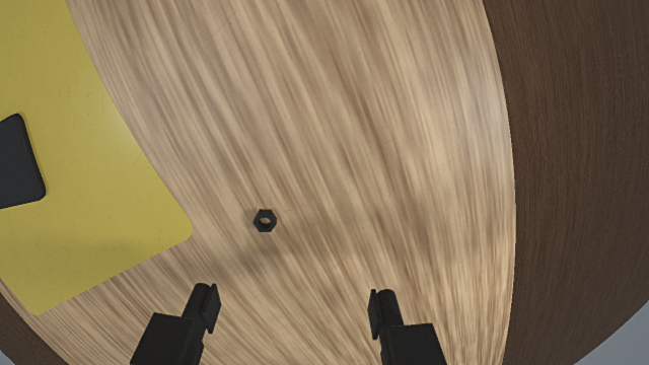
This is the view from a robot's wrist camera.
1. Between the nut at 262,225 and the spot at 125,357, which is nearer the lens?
The nut at 262,225.
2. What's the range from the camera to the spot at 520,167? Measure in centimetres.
114.3 cm.
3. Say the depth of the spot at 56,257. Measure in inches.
7.3 in.
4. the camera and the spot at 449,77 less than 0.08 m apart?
No.
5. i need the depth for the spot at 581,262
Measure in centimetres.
151.5 cm.
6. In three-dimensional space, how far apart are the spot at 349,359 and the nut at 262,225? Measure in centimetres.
17.9 cm.
